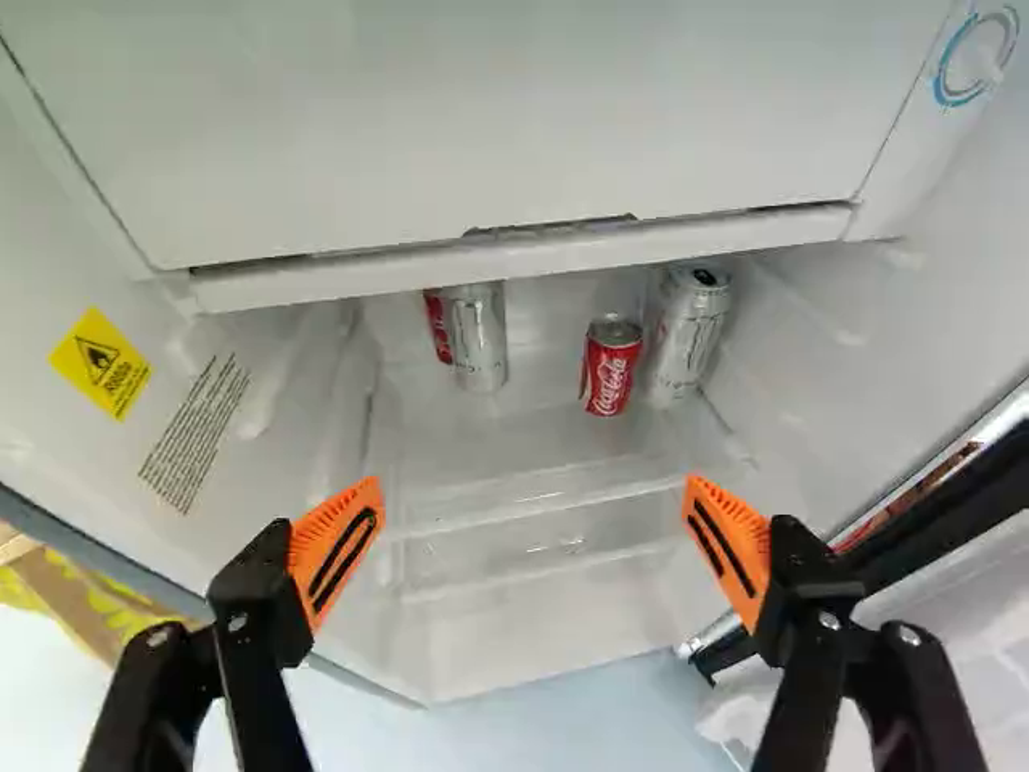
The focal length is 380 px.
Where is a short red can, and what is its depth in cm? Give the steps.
Location: (611, 373)
Edges: (605, 415), (616, 314)
Size in the image = sqrt((616 - 605)^2 + (415 - 314)^2) = 102 px
Real size: about 10.8 cm
Distance from the camera = focal length * real size / size in the image = 380 * 10.8 / 102 = 40.2 cm
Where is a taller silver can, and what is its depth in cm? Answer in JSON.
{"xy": [687, 341], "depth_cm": 36.6}
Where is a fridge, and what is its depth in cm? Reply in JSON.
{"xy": [854, 306], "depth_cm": 25.9}
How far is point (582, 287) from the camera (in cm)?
50.4
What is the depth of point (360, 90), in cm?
12.2
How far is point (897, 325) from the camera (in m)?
0.235
